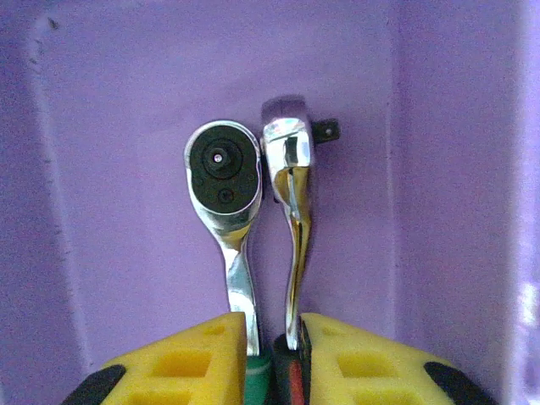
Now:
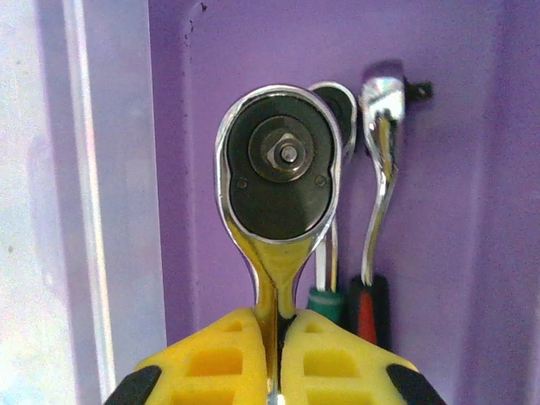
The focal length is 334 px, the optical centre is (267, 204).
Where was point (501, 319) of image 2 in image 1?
hidden
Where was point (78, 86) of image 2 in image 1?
out of view
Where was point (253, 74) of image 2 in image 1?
[131, 110]
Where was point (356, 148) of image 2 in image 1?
[263, 195]
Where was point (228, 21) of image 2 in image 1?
[91, 44]
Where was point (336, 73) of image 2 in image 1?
[232, 110]
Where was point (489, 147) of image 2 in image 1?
[398, 188]
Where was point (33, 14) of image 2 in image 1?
out of view
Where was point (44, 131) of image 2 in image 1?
out of view
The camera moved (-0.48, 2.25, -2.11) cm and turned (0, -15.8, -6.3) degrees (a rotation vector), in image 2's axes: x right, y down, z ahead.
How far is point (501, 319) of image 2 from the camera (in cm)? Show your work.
Same point in image 1: hidden, so can't triangulate
Depth by eye: about 12.9 cm
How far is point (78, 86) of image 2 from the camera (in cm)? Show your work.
Same point in image 1: out of view, so can't triangulate
Depth by eye: about 21.5 cm
